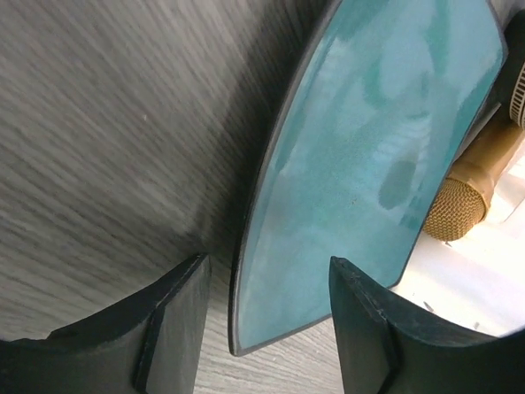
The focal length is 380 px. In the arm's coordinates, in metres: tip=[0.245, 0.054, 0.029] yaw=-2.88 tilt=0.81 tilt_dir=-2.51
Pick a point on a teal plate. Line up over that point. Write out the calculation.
Teal plate: at (403, 57)
Going straight down, the gripper lands at: (257, 254)
Gap right in the picture ≈ 0.080 m
Gap up in the picture ≈ 0.062 m
Picture right, in the arm's axes = (cos(yaw), sin(yaw)) = (cos(-2.88), sin(-2.88)) = (-0.966, -0.259)
Picture up, in the arm's axes = (-sin(yaw), cos(yaw)) = (0.259, -0.966)
Move = gap right * picture right + gap up * picture up = 0.080 * (-0.966, -0.259) + 0.062 * (0.259, -0.966) = (-0.061, -0.081) m
New position = tip + move = (0.245, 0.054) + (-0.061, -0.081) = (0.184, -0.027) m
Length of the move = sqrt((-0.061)^2 + (-0.081)^2) = 0.101 m
Lined up before the move (within 0.02 m)? 0.101 >= 0.02, so no
